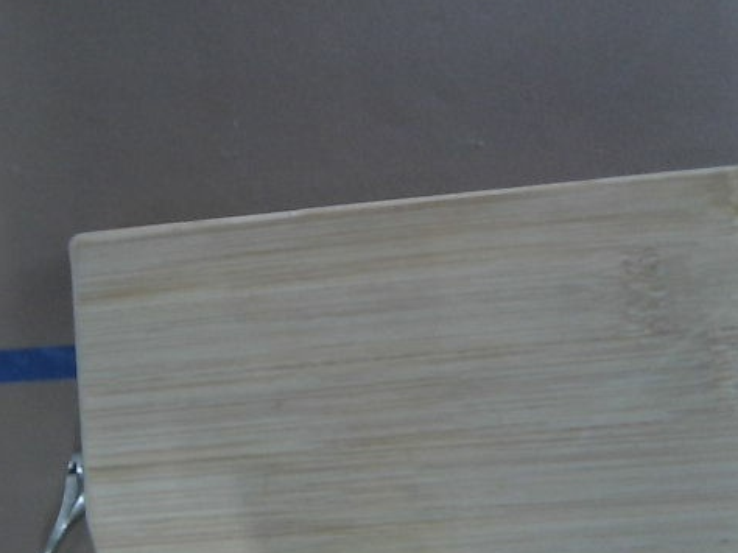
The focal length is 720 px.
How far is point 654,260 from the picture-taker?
0.661 feet

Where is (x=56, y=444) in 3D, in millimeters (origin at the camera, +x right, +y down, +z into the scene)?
(-95, 51, 216)

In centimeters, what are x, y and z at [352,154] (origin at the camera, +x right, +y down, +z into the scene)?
(-0.5, -3.6, 21.6)

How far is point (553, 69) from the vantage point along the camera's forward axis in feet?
0.70

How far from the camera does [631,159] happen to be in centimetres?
21.2

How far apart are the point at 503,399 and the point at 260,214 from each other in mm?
89

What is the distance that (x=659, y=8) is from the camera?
213mm

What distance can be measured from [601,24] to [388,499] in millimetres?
151

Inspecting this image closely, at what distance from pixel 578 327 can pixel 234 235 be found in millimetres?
100

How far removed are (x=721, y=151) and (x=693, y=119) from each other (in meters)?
0.01

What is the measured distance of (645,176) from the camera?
20.3cm

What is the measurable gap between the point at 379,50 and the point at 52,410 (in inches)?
5.81

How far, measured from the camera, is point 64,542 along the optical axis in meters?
0.21

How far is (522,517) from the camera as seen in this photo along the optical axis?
20.1 centimetres

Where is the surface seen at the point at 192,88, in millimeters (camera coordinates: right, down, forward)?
(-54, -57, 219)

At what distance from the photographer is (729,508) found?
19.9cm

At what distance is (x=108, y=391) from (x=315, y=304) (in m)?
0.07

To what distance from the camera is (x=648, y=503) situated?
20.0cm
